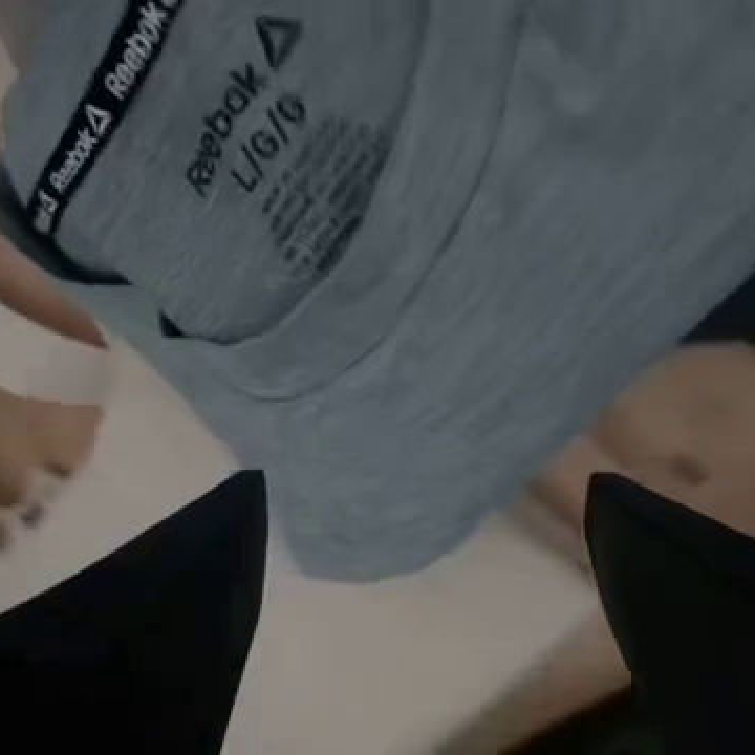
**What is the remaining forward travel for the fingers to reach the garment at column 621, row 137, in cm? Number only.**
4.7

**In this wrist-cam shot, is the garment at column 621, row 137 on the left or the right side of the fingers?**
right

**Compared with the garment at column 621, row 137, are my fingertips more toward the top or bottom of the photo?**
bottom

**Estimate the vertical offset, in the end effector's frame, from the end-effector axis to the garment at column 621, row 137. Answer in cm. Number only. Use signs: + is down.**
-5.3

